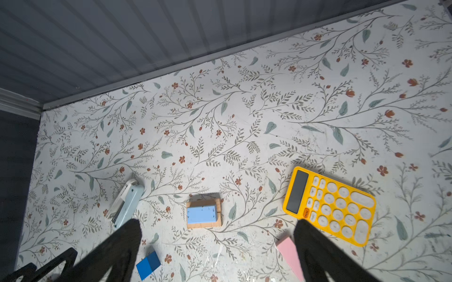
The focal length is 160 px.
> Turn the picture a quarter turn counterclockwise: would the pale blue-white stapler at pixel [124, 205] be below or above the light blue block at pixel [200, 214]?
below
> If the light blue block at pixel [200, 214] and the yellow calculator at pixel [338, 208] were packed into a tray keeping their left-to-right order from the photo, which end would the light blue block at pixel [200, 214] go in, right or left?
left
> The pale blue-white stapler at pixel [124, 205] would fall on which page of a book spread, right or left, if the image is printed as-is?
left
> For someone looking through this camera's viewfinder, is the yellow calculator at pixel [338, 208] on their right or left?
right
